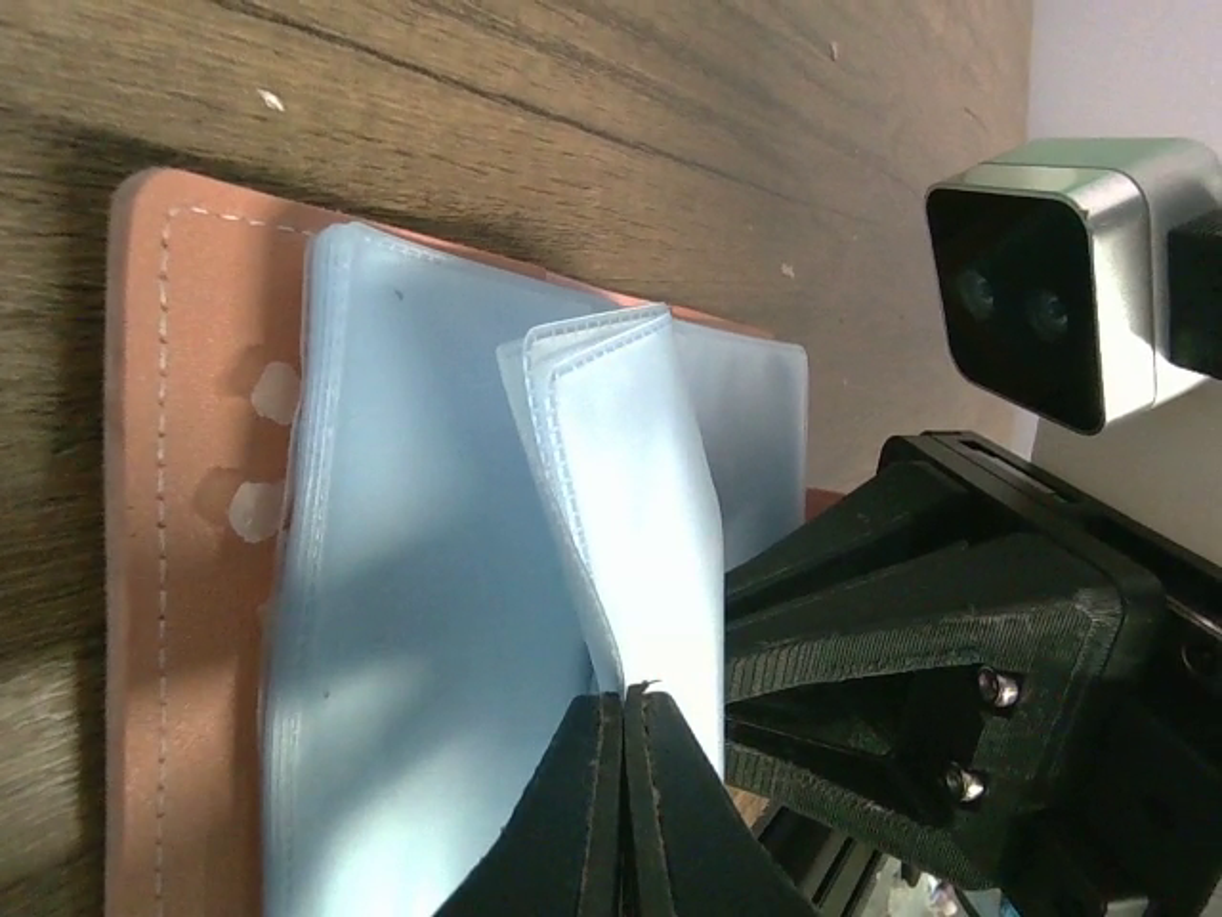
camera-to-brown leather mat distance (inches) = 2.9
